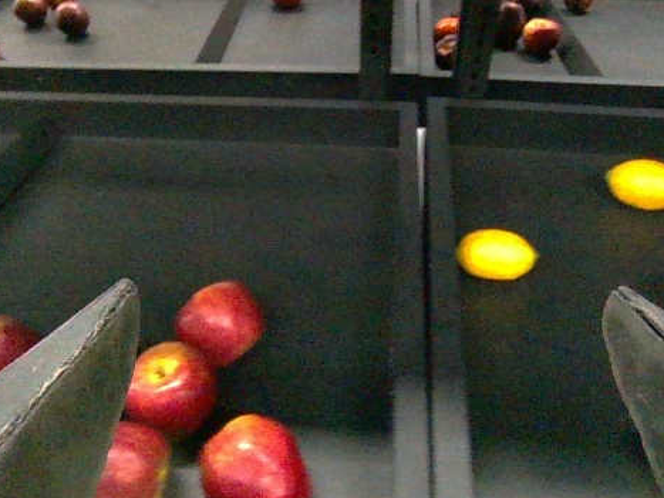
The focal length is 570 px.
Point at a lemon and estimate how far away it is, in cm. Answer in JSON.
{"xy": [495, 253], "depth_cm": 63.3}
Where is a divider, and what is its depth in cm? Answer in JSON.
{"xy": [422, 300], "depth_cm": 54.9}
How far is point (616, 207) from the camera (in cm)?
76.8
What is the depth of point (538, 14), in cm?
135.9
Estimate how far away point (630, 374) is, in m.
0.092
